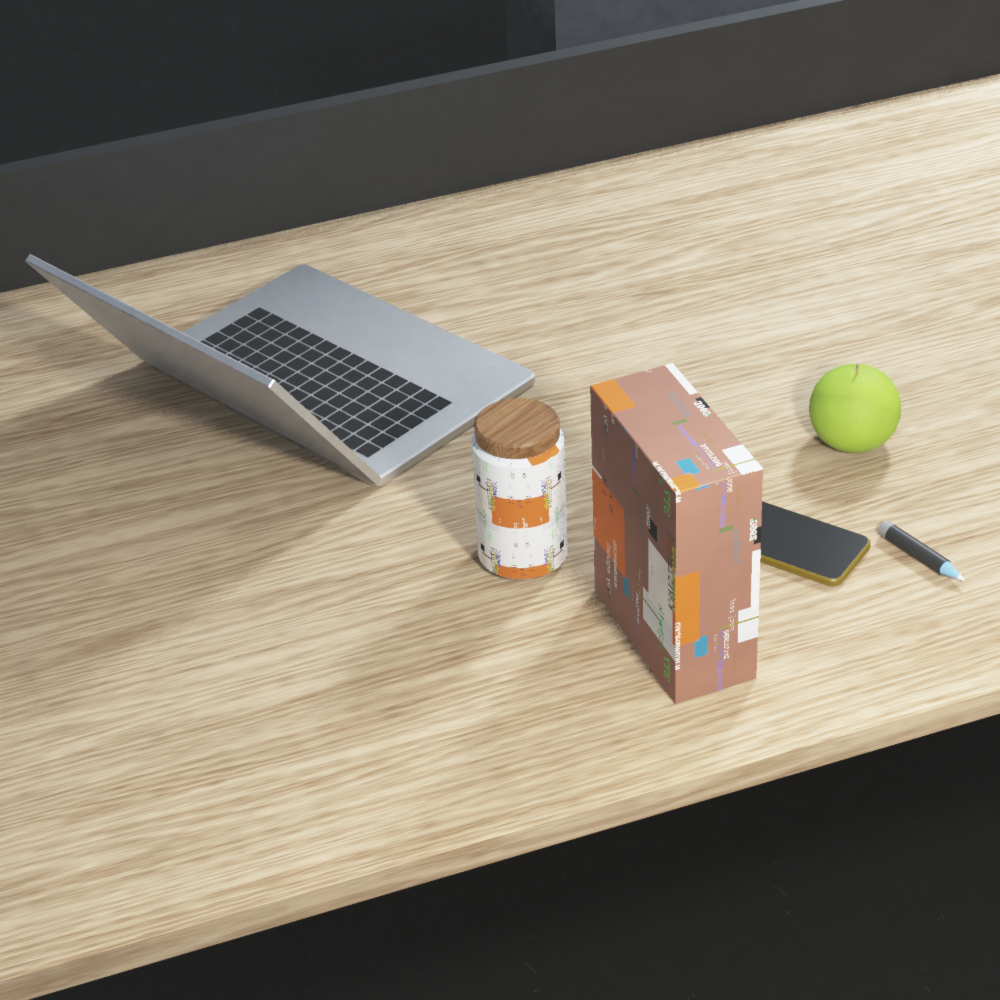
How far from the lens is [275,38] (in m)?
4.247

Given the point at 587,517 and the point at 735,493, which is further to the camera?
the point at 587,517

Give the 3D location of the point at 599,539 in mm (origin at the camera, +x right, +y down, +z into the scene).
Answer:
(82, 33, 1957)

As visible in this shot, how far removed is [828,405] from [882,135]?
610 mm

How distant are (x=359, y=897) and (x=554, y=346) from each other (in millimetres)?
715

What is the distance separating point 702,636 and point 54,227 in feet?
2.977

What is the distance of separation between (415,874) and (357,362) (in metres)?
0.651

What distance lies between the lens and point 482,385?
2235 millimetres

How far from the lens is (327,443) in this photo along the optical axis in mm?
2067

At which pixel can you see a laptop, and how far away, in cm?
(325, 362), 227.6 cm

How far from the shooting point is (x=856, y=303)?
92.24 inches

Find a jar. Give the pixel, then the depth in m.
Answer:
(519,488), 1.954 m

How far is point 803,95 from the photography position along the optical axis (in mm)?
2635

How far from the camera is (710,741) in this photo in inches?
72.93

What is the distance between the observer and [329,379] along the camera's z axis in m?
2.252

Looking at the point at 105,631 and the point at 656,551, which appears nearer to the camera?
the point at 656,551

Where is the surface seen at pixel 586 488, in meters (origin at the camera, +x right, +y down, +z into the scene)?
(0.077, -0.010, 2.120)

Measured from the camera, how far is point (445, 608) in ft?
6.546
